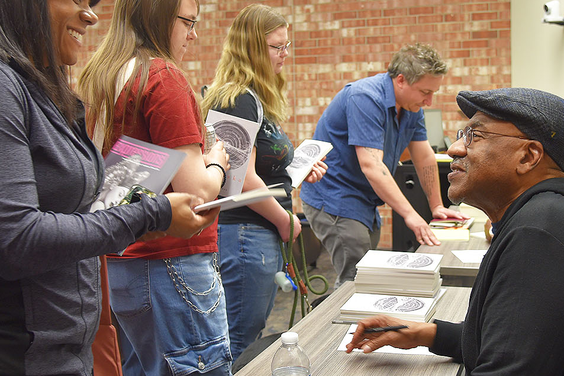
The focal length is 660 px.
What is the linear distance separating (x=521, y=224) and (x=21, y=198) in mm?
813

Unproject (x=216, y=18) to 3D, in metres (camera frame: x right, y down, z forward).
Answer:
(-0.73, -1.91, 7.47)

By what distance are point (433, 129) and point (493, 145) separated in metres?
5.08

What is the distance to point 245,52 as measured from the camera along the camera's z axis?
243 cm

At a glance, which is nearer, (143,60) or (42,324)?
(42,324)

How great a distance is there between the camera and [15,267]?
3.37 ft

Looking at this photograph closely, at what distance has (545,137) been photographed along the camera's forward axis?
1237mm

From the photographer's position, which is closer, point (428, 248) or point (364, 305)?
point (364, 305)

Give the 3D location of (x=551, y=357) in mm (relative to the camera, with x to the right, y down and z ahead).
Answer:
(426, 267, 1050)

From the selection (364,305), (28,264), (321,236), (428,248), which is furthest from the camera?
(321,236)

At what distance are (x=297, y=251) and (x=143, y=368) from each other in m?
3.87

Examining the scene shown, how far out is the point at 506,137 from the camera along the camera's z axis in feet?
4.14

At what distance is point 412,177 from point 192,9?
336 centimetres

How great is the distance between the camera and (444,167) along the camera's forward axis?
5.14m

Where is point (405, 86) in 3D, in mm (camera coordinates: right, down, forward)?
(544, -448, 2947)

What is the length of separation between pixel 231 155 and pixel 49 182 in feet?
2.93

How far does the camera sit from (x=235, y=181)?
1.90 metres

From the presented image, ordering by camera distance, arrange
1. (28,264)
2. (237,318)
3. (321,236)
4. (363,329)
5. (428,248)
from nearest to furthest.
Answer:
(28,264), (363,329), (237,318), (428,248), (321,236)

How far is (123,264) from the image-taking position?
64.9 inches

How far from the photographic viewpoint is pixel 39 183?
43.4 inches

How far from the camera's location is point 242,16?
2468 millimetres

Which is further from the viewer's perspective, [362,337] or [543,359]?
[362,337]

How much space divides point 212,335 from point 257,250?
2.07 feet
